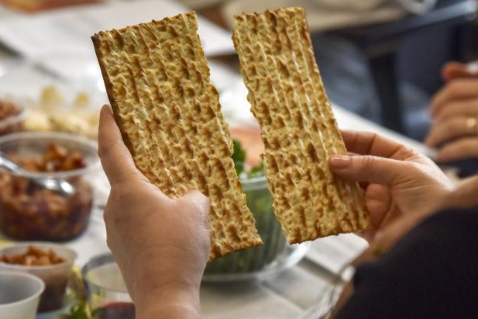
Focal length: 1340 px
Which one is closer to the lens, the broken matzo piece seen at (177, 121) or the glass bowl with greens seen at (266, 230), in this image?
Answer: Pretty sure it's the broken matzo piece.
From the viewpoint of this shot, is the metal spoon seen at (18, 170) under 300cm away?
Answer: Yes
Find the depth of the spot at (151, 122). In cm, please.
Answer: The spot at (151, 122) sits about 97.6cm away.
